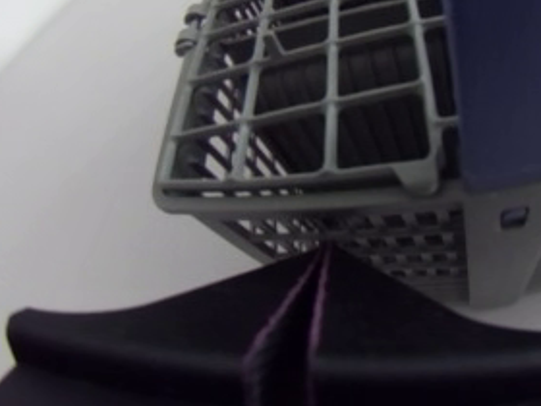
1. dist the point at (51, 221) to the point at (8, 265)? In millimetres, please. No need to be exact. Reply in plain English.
60 millimetres or so.
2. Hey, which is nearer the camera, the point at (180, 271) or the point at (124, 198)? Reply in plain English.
The point at (180, 271) is closer.
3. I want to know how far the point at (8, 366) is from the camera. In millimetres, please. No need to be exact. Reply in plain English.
It's about 264 millimetres away.
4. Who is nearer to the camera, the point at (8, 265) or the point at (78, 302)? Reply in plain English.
The point at (78, 302).
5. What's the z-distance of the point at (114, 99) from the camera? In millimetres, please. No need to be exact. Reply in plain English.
I'd say 338 millimetres.
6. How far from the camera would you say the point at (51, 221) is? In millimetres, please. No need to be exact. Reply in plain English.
The camera is 306 millimetres from the point at (51, 221).
